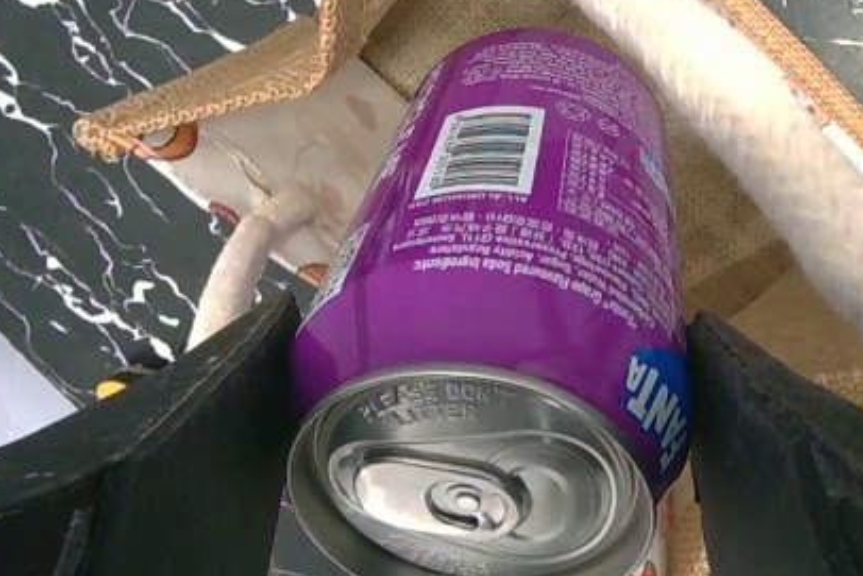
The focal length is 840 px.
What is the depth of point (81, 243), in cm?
41.9
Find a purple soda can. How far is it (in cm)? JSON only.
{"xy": [489, 360], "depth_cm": 10.8}
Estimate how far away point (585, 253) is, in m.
0.12
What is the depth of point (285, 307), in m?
0.14
